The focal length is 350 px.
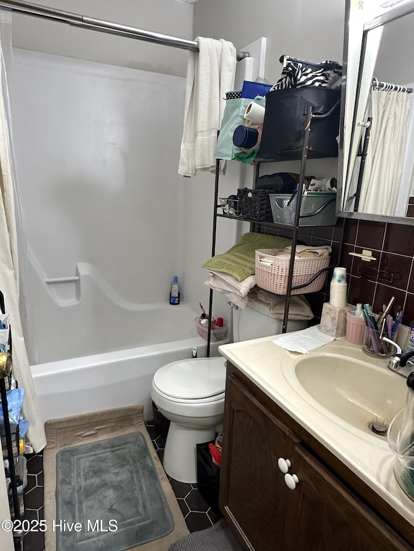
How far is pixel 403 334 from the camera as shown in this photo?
1.10m

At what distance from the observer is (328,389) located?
1079 millimetres

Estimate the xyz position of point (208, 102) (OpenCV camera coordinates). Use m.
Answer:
(0.01, -0.82, 1.66)

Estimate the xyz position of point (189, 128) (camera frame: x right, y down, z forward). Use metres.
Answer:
(-0.09, -0.73, 1.74)

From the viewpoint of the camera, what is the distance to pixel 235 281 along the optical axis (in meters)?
1.44

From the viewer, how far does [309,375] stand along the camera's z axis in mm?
1083

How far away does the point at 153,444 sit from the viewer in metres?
1.82

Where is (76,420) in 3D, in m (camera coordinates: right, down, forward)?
(-0.68, 0.76, 1.82)

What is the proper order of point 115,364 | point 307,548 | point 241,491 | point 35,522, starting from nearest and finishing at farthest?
1. point 307,548
2. point 241,491
3. point 35,522
4. point 115,364

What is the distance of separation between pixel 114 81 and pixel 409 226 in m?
2.06

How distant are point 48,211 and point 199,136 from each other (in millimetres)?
1208

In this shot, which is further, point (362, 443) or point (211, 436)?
point (211, 436)

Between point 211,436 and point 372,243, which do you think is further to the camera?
point 211,436

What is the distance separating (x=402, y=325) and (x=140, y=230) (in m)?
1.93

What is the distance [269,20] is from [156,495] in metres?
2.20

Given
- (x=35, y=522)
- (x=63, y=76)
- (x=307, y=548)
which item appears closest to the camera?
(x=307, y=548)

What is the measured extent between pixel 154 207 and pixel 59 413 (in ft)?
4.95

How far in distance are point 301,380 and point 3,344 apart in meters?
0.93

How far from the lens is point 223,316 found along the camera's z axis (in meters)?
2.12

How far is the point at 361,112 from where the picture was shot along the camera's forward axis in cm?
116

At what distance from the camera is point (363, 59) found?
1.14 m

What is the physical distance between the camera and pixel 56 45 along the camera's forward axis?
214cm

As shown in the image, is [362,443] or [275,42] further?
[275,42]
